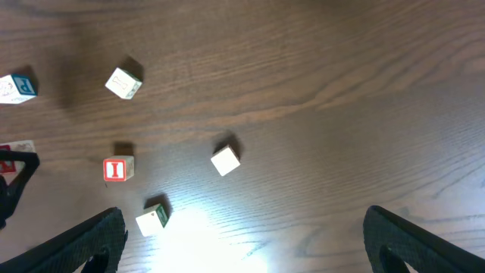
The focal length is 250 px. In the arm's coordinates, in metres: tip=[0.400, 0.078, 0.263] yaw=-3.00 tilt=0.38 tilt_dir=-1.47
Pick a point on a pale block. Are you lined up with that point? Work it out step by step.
Pale block: pixel (224, 159)
Spot straight below the gripper: (237, 149)
Offset right in the picture ≈ -0.019 m
Offset up in the picture ≈ -0.010 m
Picture right, in the arm's axes = (cos(yaw), sin(yaw)) = (cos(-3.00), sin(-3.00)) = (-0.990, -0.141)
Picture up, in the arm's axes = (-sin(yaw), cos(yaw)) = (0.141, -0.990)
Move = offset right * picture right + offset up * picture up = -0.019 * (-0.990, -0.141) + (-0.010) * (0.141, -0.990) = (0.017, 0.013) m
New position = tip + move = (0.400, 0.078) + (0.017, 0.013) = (0.417, 0.091) m
Distance to move = sqrt(0.017^2 + 0.013^2) = 0.021 m
Lined up (within 0.02 m)? 0.021 >= 0.02, so no
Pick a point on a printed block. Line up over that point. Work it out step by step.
Printed block: pixel (17, 92)
Spot straight below the gripper: (237, 149)
Offset right in the picture ≈ -0.294 m
Offset up in the picture ≈ 0.078 m
Picture right, in the arm's axes = (cos(yaw), sin(yaw)) = (cos(-3.00), sin(-3.00)) = (-0.990, -0.141)
Picture up, in the arm's axes = (-sin(yaw), cos(yaw)) = (0.141, -0.990)
Move = offset right * picture right + offset up * picture up = -0.294 * (-0.990, -0.141) + 0.078 * (0.141, -0.990) = (0.302, -0.036) m
New position = tip + move = (0.400, 0.078) + (0.302, -0.036) = (0.702, 0.042) m
Distance to move = sqrt(0.302^2 + (-0.036)^2) = 0.304 m
Lined up before moving (within 0.02 m)? 0.304 >= 0.02, so no
